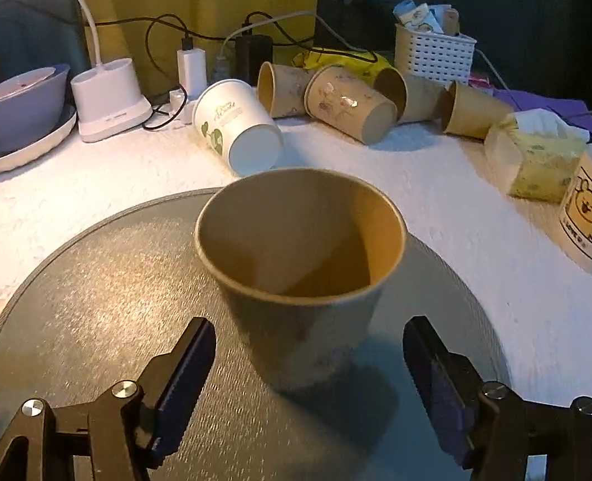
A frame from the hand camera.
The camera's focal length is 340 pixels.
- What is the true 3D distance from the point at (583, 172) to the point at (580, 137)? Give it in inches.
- 4.4 inches
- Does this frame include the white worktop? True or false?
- true
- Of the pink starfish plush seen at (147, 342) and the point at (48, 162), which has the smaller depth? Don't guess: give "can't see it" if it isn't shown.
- can't see it
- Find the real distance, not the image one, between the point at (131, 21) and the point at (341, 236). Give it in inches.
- 16.5 inches
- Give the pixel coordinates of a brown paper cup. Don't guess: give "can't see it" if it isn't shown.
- (299, 278)
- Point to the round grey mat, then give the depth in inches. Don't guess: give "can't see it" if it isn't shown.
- (90, 312), 7.0 inches
